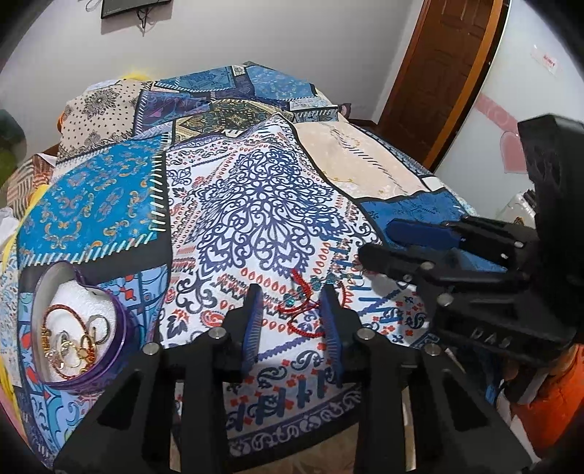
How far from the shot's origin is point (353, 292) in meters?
0.13

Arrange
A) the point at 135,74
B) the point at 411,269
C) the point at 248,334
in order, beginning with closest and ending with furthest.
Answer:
the point at 248,334 → the point at 411,269 → the point at 135,74

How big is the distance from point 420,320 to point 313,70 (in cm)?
175.7

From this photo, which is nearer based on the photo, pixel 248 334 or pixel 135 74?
pixel 248 334

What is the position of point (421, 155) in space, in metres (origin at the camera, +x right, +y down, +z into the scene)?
(1.052, -0.649, 1.538)

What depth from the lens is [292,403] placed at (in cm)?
8.2

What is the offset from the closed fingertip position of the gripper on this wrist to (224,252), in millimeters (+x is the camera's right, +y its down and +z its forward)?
(-41, -24, 1)

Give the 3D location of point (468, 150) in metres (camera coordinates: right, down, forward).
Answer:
(0.891, -0.431, 0.813)

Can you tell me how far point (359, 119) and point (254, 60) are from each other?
1.23 m

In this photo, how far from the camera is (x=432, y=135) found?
1378 millimetres

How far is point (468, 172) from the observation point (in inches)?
33.20

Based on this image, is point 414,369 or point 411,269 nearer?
point 414,369

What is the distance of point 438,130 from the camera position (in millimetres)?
1308

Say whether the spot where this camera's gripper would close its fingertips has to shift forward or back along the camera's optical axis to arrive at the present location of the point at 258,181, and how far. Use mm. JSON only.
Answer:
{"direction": "forward", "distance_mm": 41}

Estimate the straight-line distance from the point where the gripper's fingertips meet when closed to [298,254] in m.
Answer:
0.03

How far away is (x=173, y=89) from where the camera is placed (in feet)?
1.51

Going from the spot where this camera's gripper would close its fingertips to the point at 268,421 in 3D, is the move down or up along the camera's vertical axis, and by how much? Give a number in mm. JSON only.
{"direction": "down", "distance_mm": 49}

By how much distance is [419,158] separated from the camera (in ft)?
5.12

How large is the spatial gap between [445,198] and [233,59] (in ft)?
4.63

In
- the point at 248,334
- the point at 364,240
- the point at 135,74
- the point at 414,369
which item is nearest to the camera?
the point at 414,369

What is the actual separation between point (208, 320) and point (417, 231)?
15.2cm

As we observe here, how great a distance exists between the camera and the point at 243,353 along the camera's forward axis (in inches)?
2.88

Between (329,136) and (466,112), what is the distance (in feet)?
3.45

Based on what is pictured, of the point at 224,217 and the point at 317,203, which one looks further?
the point at 317,203

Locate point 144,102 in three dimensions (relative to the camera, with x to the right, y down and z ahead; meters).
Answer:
(-0.365, -0.326, 0.389)

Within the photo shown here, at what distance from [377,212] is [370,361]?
0.15 meters

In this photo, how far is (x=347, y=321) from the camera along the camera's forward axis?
0.293 feet
